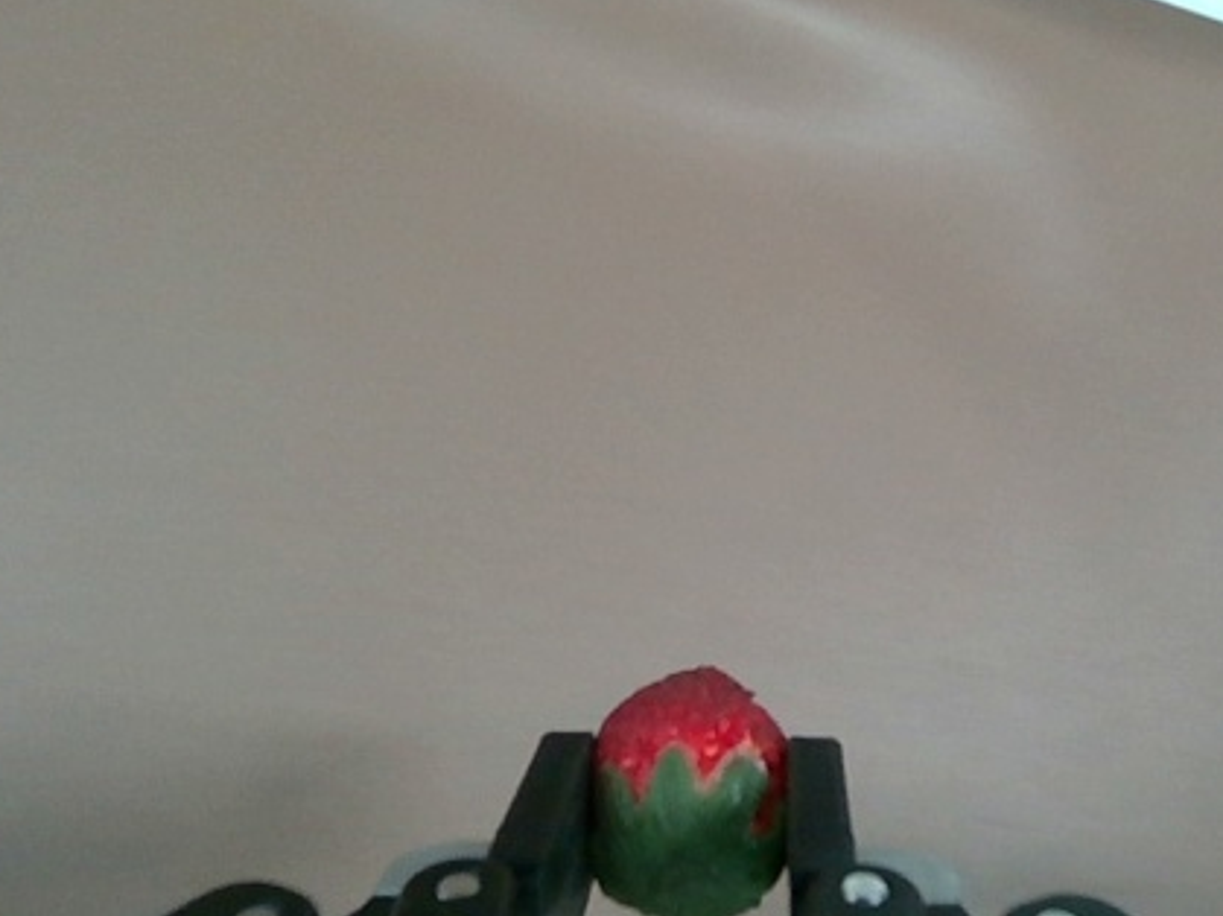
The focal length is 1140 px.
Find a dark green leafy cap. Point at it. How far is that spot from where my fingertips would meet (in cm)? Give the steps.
Where the fingertips would meet: at (688, 845), depth ≈ 16.4 cm
Dark green leafy cap: at (687, 797), depth ≈ 13.9 cm
Ahead = object depth - fingertip depth = 13.9 - 16.4 = -2.5 cm
Right of the fingertips ≈ 0.1 cm
Down from the fingertips ≈ -1.6 cm
Total distance = √(ahead² + right² + down²) = √((-2.5)² + 0.1² + (-1.6)²) = 3.0 cm
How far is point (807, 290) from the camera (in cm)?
37.3
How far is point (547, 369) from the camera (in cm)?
33.8
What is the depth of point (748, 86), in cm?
39.0
